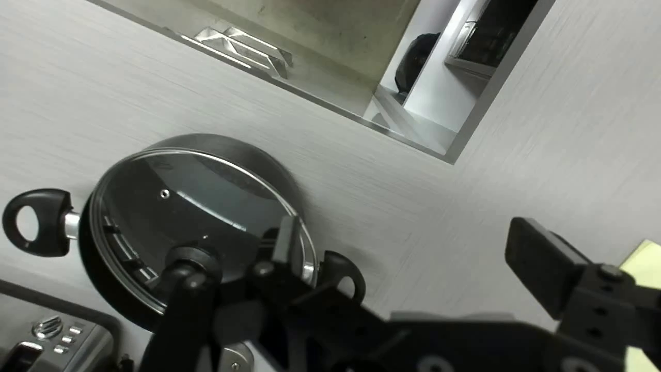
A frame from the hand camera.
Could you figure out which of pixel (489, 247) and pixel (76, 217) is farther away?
pixel (489, 247)
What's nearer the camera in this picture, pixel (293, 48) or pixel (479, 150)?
pixel (479, 150)
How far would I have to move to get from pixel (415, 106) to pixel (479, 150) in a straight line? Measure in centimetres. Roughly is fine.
44
